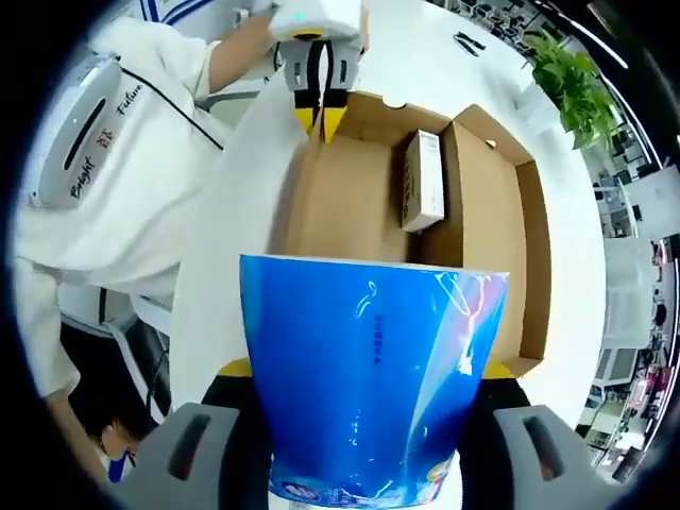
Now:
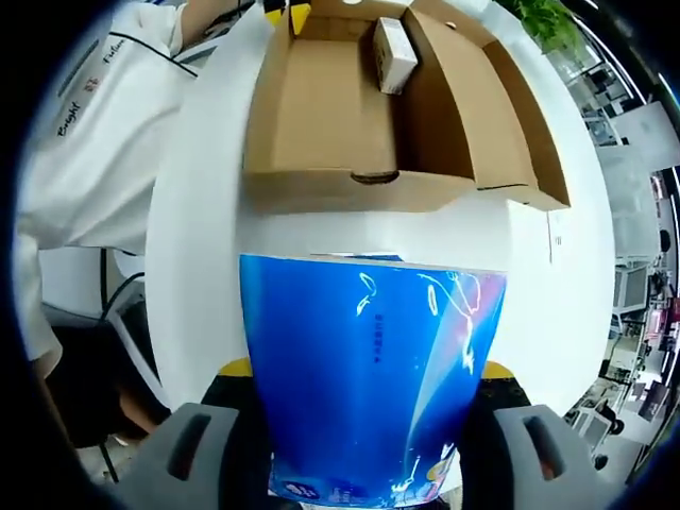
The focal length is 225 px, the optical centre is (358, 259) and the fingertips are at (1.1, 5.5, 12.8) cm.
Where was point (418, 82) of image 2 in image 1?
[438, 237]
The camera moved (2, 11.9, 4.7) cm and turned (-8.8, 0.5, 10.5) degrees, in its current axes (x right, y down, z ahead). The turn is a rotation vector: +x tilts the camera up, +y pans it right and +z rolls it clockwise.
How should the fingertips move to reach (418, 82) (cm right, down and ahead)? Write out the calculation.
In image 1: (438, 237)
Lens distortion: too large to triangulate
Estimated depth ~ 18.0 cm
Right of the camera ~ 6.5 cm
Down from the camera ~ -19.1 cm
From the fingertips = (right, down, depth) - fingertips = (6.5, -19.1, 18.0) - (1.1, 5.5, 12.8) = (5.4, -24.6, 5.2) cm
Between the fingers? no
